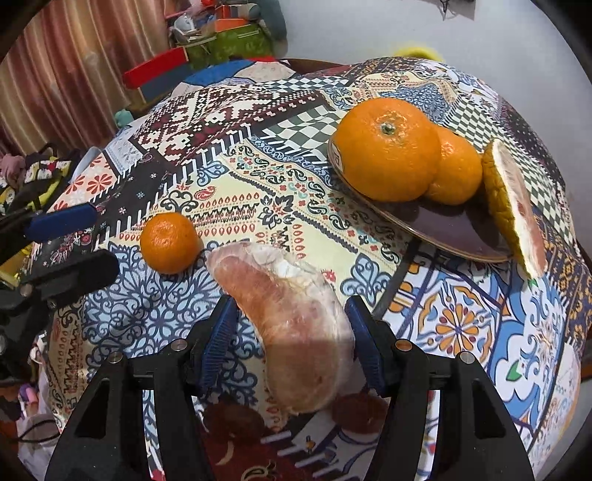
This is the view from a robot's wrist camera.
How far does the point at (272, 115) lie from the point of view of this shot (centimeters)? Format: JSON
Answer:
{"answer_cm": 20.2}
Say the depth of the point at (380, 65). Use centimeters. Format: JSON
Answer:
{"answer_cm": 34.9}
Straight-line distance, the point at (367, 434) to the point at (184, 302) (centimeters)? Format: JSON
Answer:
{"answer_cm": 12.1}
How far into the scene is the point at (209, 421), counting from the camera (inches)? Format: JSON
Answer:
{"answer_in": 3.2}
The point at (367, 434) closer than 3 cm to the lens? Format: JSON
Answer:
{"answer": false}
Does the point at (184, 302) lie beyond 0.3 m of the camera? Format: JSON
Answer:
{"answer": false}
